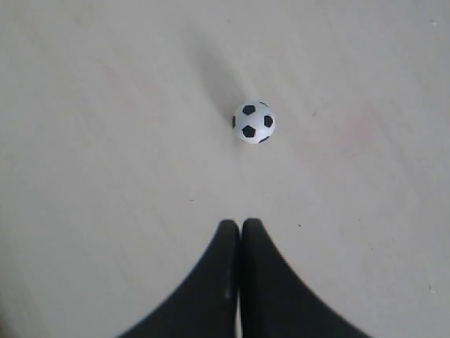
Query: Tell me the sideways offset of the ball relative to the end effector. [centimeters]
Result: 1.0cm right
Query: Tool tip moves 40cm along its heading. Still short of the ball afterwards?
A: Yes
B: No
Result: B
